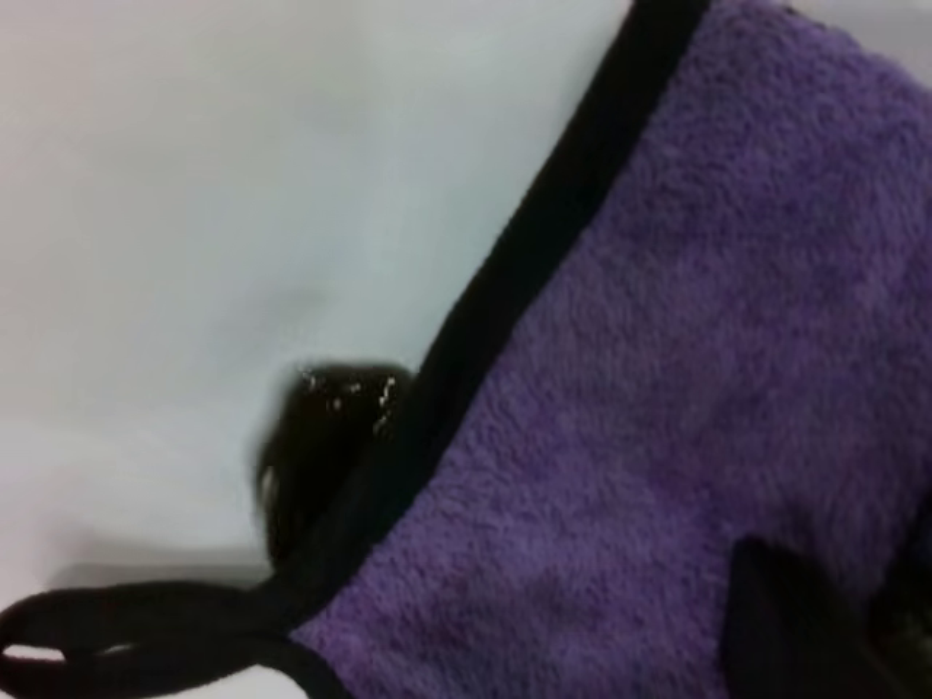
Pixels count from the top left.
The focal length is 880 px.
What is the real-world size of the dark coffee stain at pixel (331, 437) at its longest?
Answer:
3.2 cm
Judging by the image, how wide do you think the dark coffee stain at pixel (331, 437) is?
Answer:
1.4 cm
What's the straight distance from the rag at pixel (656, 408) over to the dark coffee stain at pixel (331, 437)?
Answer:
5.0 cm
